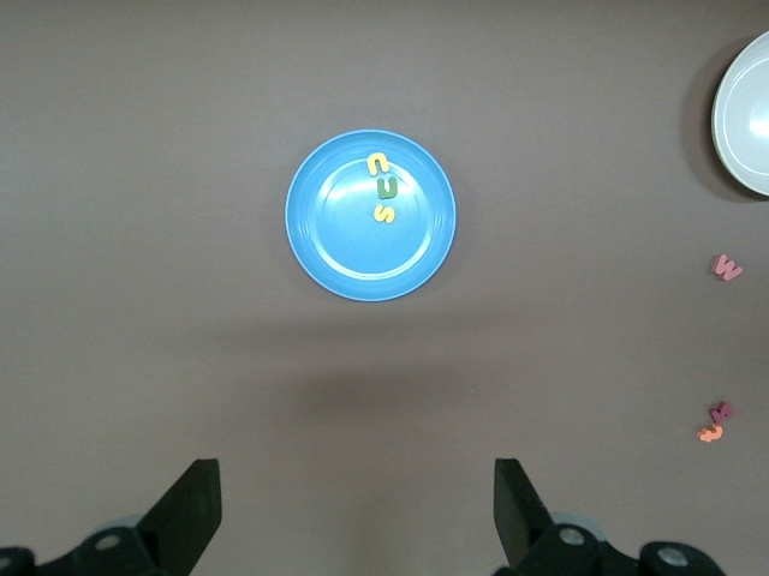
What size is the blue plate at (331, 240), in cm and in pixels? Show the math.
True size ≈ 19.8 cm
Edge pixels: (370, 130), (370, 301)
Apparent size = 301 − 130 = 171 px
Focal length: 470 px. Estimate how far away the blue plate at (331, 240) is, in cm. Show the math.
Distance from the camera = focal length × true size / apparent size = 470 × 19.8 / 171 = 54.4 cm
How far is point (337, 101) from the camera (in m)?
0.541
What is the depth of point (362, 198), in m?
0.554
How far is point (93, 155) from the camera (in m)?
0.538
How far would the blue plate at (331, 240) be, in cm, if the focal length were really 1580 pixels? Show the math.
Distance from the camera = focal length × true size / apparent size = 1580 × 19.8 / 171 = 182.9 cm
